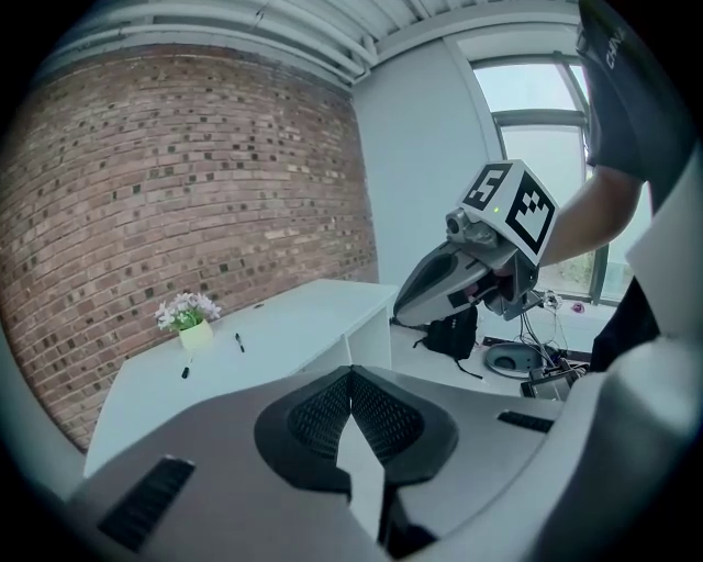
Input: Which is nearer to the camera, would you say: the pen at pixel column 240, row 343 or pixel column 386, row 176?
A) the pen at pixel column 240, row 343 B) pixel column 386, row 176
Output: A)
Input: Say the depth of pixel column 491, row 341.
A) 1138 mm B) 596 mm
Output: A)
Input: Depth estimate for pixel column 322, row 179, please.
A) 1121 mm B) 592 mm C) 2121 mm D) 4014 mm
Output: A)
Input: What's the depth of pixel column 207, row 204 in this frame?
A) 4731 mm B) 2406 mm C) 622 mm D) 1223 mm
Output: C)
